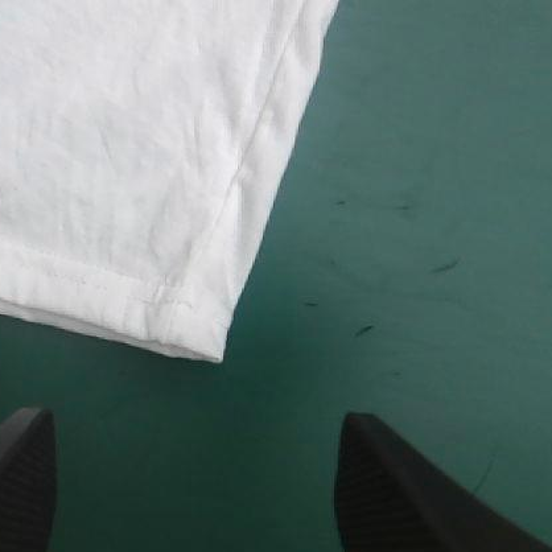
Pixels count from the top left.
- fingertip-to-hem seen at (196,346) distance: 7.7 cm
